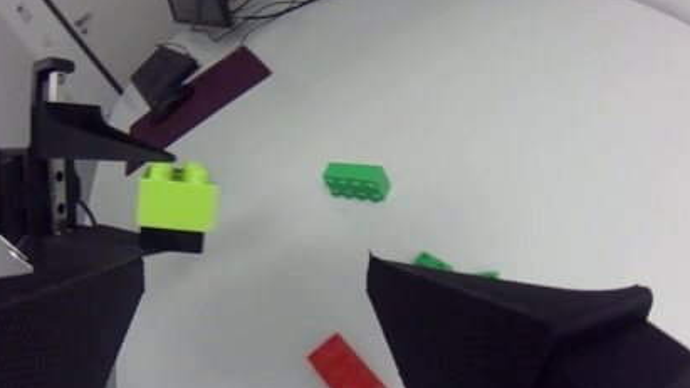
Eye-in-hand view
Work out which of the spot at pixel (571, 246) and the spot at pixel (484, 131) is closer to the camera.
The spot at pixel (571, 246)
Which of the spot at pixel (254, 113) and the spot at pixel (316, 222) is the camera farther from?
The spot at pixel (254, 113)
How far is the spot at pixel (47, 188) from me, looking through this camera?
17.3 centimeters
What is the depth value of the spot at pixel (558, 301)?
6.0 centimeters
Distance between the spot at pixel (254, 113) and the spot at pixel (484, 131) please
38.1 centimeters
Distance of the spot at pixel (172, 343) from the lens?
35.4 centimeters
